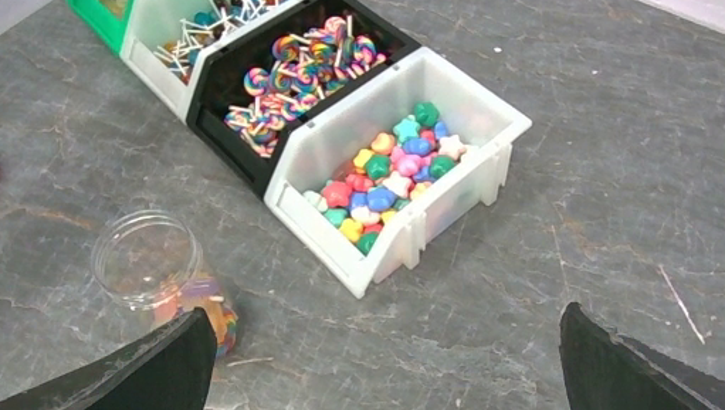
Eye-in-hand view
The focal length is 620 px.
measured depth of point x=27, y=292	0.507 meters
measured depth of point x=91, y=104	0.629 meters
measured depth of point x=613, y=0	0.658 meters
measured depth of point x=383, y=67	0.511 meters
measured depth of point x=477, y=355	0.440 meters
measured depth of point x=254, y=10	0.632 meters
